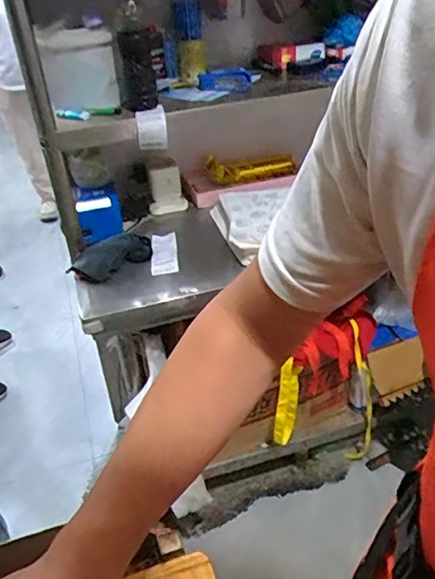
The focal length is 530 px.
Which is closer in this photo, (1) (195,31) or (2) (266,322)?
(2) (266,322)

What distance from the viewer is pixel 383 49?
0.272 m

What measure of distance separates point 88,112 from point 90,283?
335 mm

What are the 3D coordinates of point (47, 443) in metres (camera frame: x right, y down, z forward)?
(-0.562, 0.508, 1.748)

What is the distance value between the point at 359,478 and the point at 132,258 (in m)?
0.977

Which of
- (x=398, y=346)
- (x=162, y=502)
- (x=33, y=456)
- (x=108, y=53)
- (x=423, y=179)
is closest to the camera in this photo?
(x=423, y=179)

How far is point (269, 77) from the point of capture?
3.962ft

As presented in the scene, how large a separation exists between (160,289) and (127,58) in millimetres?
470

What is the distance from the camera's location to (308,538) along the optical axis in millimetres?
1486

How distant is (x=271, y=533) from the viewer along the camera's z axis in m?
1.472

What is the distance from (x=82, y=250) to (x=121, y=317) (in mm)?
221

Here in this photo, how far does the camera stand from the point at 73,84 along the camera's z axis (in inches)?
38.00

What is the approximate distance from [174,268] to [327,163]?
0.794 metres

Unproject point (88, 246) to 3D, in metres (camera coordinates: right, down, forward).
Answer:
(-0.276, -0.092, 1.130)

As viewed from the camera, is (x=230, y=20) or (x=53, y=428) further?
(x=53, y=428)

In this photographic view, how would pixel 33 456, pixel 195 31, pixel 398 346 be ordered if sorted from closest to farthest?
1. pixel 195 31
2. pixel 398 346
3. pixel 33 456

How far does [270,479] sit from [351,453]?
25.3 centimetres

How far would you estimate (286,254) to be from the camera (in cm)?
36.8

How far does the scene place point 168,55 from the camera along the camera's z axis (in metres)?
1.125

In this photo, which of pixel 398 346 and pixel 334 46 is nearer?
pixel 334 46

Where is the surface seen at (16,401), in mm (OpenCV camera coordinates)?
(-719, 400, 1891)

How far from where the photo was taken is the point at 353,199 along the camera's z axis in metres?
0.321

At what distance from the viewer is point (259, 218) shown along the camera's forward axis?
46.46 inches
